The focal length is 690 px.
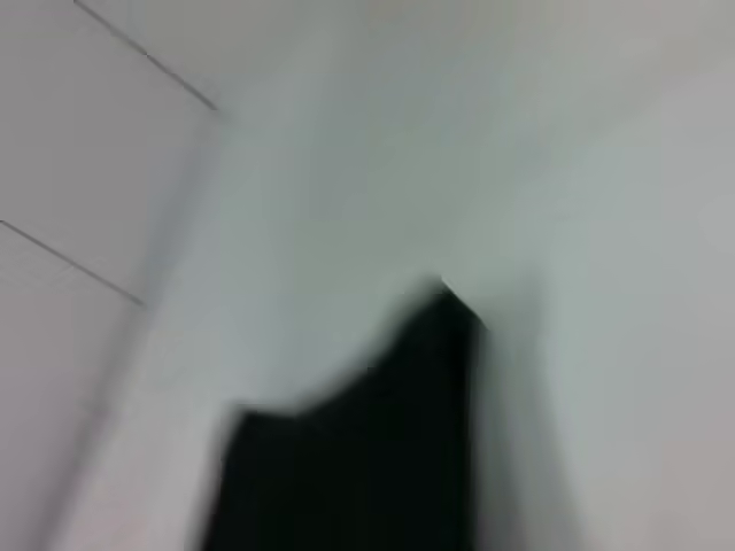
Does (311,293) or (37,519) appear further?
(37,519)

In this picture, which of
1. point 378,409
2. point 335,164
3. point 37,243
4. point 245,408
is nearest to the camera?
point 378,409

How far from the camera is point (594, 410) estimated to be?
0.961 feet

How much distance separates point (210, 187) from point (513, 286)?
2.043 feet

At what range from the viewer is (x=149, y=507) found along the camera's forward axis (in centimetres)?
57.5

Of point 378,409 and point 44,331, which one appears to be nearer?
point 378,409

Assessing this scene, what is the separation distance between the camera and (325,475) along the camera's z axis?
0.412m

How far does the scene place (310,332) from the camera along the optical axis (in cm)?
51.0

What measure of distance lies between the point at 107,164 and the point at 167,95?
0.577 ft

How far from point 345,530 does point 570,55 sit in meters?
0.309

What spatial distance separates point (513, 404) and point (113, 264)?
810mm

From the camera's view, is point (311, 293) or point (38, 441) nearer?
point (311, 293)

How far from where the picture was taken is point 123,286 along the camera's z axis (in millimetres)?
1001

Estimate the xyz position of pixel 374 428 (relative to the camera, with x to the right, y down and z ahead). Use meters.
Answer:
(0.000, 0.086, 0.398)

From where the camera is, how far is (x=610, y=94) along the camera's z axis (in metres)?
0.384

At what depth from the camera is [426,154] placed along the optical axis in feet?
1.655

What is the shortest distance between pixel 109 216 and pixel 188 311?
0.354m

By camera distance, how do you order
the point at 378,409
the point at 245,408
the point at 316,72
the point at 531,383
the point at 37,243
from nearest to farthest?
1. the point at 531,383
2. the point at 378,409
3. the point at 245,408
4. the point at 316,72
5. the point at 37,243

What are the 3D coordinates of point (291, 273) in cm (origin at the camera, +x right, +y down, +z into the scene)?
(-7.0, -0.4, 58.8)

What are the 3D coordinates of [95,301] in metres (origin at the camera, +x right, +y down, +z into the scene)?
(-0.386, 0.033, 0.972)

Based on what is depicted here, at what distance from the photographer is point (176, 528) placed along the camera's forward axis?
1.704ft

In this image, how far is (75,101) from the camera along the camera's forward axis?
1.023 m

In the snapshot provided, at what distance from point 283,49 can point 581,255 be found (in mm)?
712
